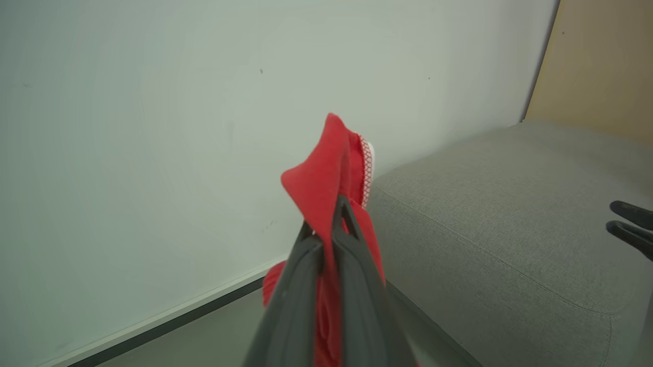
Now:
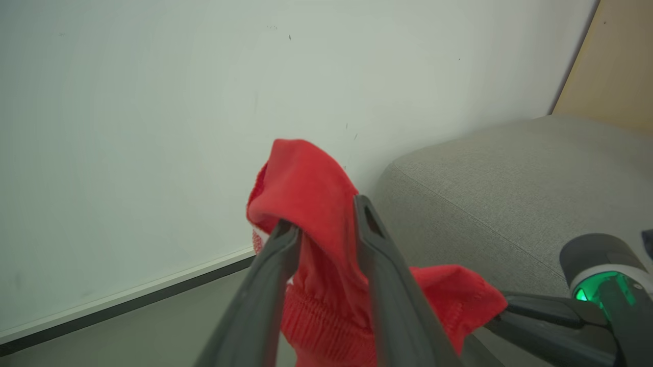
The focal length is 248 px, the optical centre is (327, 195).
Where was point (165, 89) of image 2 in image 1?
[139, 130]
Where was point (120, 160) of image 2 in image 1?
[96, 204]
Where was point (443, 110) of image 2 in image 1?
[419, 126]
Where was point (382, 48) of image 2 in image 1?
[353, 73]
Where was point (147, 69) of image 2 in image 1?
[119, 112]
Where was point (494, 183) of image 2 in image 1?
[471, 197]
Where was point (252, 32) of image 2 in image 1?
[224, 69]
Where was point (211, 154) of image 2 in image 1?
[191, 189]
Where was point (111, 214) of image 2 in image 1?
[89, 259]
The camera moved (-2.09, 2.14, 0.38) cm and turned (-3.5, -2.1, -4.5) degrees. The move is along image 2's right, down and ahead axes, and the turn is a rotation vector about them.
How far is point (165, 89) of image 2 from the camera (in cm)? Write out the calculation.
Same point in image 1: (139, 130)
Lens distortion: too large to triangulate
Estimated depth ≈ 43.0 cm
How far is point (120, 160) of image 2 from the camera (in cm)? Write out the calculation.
Same point in image 1: (96, 204)
Lens distortion: too large to triangulate
Estimated depth ≈ 44.6 cm
